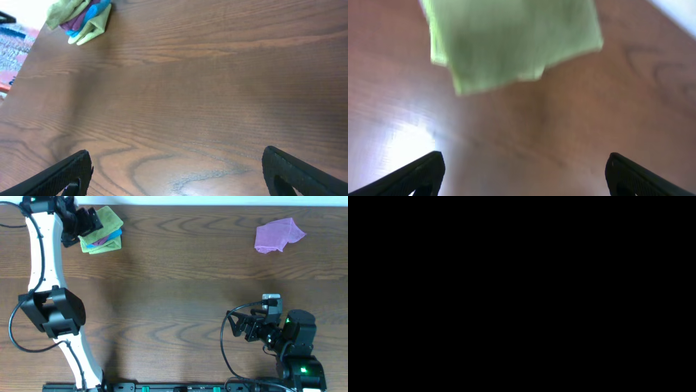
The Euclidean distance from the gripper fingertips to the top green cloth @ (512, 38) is 11.2cm.
